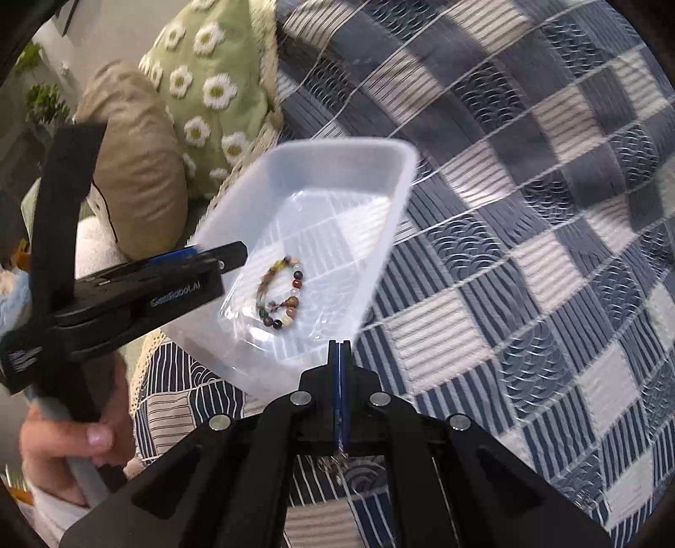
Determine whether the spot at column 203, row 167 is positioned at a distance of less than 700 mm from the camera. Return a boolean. true
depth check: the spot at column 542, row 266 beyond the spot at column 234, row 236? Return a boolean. false
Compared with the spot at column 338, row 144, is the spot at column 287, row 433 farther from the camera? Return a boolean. false
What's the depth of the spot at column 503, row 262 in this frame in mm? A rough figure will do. 222
